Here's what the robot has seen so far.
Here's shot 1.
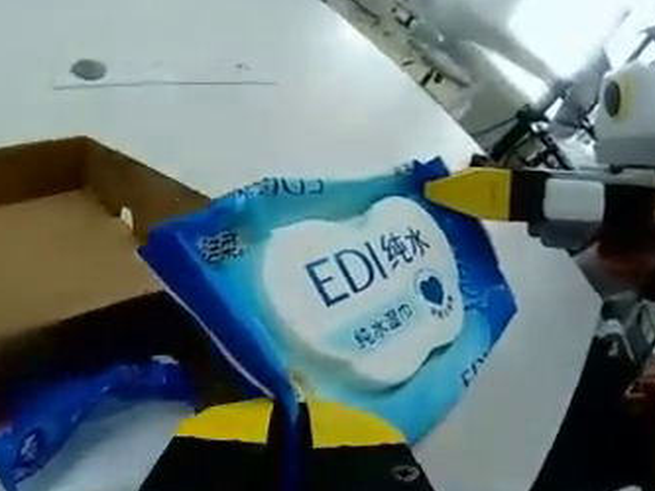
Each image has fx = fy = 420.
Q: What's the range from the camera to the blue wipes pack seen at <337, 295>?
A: 14.7 cm
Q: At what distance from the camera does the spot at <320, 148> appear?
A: 47.9 cm
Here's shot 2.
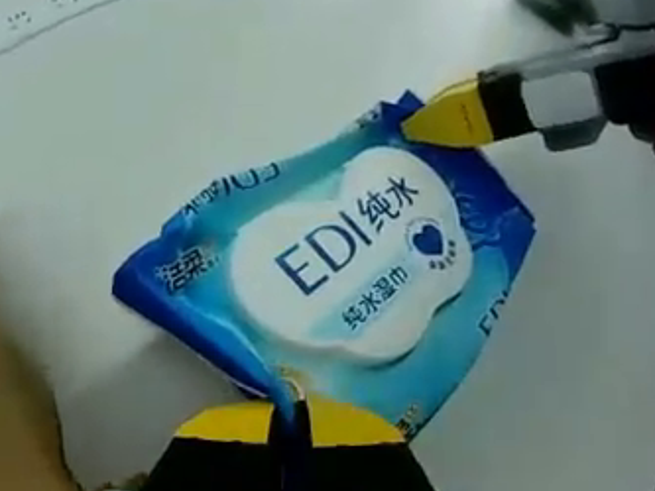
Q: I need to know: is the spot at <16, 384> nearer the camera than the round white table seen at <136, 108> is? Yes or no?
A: yes
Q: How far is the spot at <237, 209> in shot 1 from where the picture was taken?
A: 13.7 cm
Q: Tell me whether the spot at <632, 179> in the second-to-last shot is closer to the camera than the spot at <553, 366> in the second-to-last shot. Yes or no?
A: yes
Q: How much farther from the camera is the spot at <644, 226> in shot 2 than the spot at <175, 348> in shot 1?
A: 11.6 cm
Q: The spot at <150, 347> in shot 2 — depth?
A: 16.4 cm
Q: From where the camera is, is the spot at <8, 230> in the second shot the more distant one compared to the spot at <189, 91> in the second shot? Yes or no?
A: no
